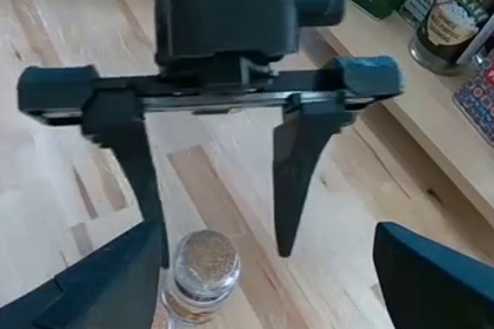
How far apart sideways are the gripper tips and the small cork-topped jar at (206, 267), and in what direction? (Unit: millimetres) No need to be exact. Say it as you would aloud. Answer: twenty-two millimetres to the left
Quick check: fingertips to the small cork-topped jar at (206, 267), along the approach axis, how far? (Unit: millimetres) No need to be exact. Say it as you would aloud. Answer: one hundred twelve millimetres
